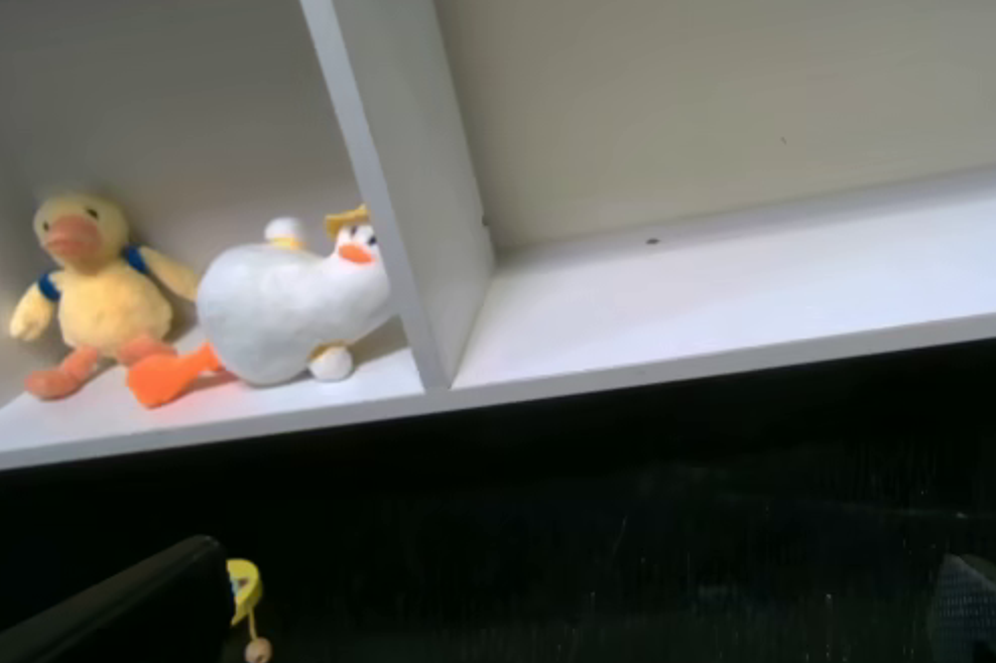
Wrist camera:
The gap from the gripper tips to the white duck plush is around 28 cm.
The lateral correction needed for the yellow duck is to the left.
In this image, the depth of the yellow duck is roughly 43 cm.
